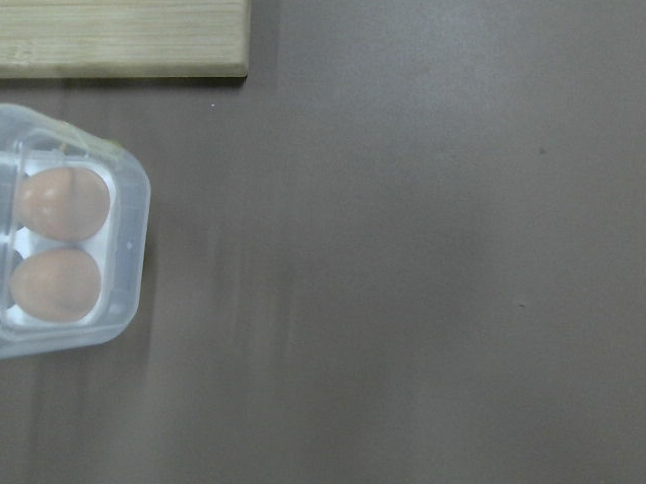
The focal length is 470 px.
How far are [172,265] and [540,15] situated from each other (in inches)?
11.25

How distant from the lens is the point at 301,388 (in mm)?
290

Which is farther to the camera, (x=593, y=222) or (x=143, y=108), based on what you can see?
(x=143, y=108)

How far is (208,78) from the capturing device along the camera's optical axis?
31.0cm

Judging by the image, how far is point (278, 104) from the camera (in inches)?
12.03

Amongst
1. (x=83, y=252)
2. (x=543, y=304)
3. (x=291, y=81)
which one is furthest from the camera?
(x=291, y=81)

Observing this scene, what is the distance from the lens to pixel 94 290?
0.262m

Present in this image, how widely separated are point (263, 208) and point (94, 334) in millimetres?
123

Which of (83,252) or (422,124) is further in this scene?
(422,124)

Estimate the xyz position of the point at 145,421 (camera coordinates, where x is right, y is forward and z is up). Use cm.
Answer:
(-11.1, 29.4, -11.2)

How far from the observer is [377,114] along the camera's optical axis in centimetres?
30.1

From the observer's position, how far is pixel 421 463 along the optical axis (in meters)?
0.282

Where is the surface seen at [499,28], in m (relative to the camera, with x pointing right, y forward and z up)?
(0.113, 0.301, 0.137)

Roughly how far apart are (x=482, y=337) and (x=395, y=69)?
17.8cm

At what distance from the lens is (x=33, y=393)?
299mm

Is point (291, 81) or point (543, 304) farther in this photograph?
point (291, 81)

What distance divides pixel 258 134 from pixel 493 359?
0.668 ft

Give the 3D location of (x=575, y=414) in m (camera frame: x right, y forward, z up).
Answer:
(0.150, 0.279, -0.103)

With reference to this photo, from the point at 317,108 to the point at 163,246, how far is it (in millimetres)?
134

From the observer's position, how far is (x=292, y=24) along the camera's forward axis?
1.015ft

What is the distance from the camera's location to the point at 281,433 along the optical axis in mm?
288

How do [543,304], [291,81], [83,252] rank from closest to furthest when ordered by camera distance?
[83,252] → [543,304] → [291,81]

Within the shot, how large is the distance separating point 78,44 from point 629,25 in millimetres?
351
